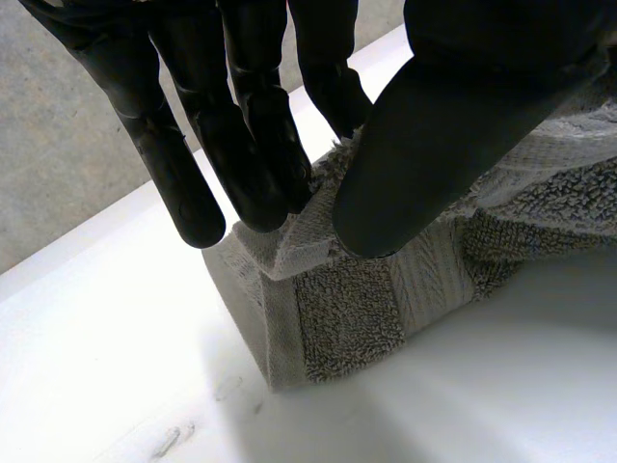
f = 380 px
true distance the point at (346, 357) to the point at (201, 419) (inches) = 3.5
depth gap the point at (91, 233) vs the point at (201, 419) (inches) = 14.7
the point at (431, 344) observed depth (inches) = 6.9
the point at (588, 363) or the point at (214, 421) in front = point at (588, 363)
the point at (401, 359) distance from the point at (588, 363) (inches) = 2.8
